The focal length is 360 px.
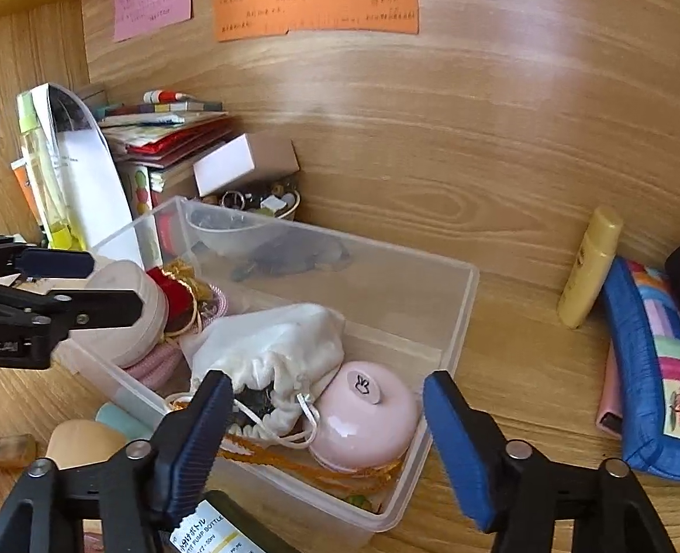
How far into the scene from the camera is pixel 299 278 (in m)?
0.276

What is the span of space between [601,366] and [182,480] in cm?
29.4

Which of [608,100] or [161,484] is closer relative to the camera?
[161,484]

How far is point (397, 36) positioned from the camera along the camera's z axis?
245 millimetres

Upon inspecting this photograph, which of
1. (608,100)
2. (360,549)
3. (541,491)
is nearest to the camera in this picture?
(541,491)

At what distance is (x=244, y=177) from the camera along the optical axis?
0.957 feet

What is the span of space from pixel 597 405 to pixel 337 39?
0.356 meters

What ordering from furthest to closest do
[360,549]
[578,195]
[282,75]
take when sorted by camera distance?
[282,75]
[578,195]
[360,549]

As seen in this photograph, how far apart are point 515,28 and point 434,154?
0.133m

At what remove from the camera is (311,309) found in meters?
0.210

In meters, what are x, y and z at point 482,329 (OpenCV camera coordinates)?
(0.113, 0.041, 0.268)

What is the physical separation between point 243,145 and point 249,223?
7.1 cm

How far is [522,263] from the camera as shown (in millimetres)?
306

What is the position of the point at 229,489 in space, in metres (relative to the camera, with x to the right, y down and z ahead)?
(-0.059, 0.116, 0.165)

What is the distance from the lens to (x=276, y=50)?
0.288m

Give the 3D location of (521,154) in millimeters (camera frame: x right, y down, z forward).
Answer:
(149, -101, 258)

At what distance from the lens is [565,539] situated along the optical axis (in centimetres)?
12.9

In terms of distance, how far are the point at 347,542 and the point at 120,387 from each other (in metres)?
0.152

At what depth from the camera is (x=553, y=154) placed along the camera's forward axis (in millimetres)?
245

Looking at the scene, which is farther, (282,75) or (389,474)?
(282,75)

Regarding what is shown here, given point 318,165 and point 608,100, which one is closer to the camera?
point 608,100

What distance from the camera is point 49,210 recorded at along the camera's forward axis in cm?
30.5

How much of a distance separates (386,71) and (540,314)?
0.245m
